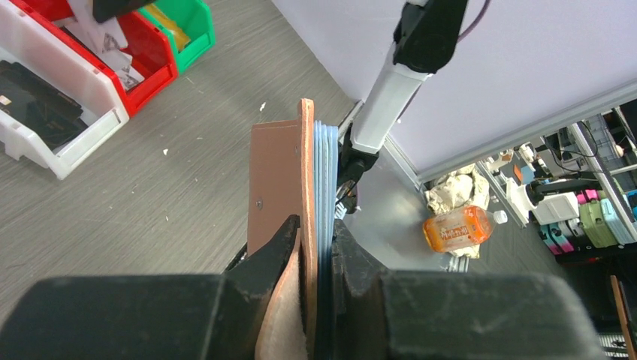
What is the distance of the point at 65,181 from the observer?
400mm

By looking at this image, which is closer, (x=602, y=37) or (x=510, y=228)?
(x=602, y=37)

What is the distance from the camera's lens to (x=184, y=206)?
0.488 metres

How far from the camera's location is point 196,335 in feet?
0.103

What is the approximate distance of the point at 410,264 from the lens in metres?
0.805

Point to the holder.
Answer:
(300, 172)

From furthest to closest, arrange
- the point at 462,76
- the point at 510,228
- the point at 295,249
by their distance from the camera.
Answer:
1. the point at 510,228
2. the point at 462,76
3. the point at 295,249

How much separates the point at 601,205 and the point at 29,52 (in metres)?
5.161

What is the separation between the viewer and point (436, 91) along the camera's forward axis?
2.646 feet

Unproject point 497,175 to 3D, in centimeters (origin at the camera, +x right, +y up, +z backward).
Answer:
(79.7, 2.8, -143.2)

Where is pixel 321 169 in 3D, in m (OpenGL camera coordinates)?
(0.001, 0.005, -0.120)

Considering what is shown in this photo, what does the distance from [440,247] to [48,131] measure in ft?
2.776

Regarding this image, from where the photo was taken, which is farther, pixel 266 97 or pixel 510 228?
pixel 510 228

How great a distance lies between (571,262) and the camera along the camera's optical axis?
13.538 ft

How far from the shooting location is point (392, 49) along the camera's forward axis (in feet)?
1.498

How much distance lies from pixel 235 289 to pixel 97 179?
474 millimetres

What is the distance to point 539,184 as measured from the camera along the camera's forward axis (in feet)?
4.371

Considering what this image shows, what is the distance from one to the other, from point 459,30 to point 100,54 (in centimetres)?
49.7
